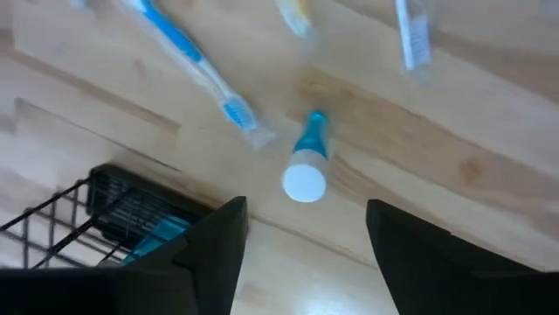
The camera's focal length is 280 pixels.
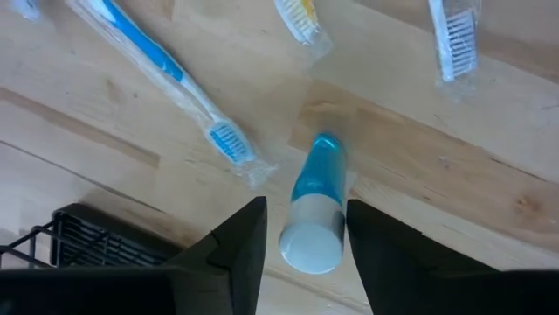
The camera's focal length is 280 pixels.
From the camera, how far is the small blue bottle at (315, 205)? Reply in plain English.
It's about 9.7 centimetres away.
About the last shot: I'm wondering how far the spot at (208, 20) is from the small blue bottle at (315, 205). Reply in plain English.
Looks like 13.1 centimetres.
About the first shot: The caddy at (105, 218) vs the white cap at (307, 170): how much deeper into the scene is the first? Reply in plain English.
Depth difference is 14.0 centimetres.
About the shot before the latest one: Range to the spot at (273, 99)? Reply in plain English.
Maybe 22.0 centimetres.
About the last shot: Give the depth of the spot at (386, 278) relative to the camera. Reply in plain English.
Estimated at 7.5 centimetres.
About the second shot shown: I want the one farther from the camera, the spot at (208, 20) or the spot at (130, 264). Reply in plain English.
The spot at (130, 264) is more distant.
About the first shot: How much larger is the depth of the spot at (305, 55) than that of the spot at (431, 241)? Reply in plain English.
13.5 centimetres.
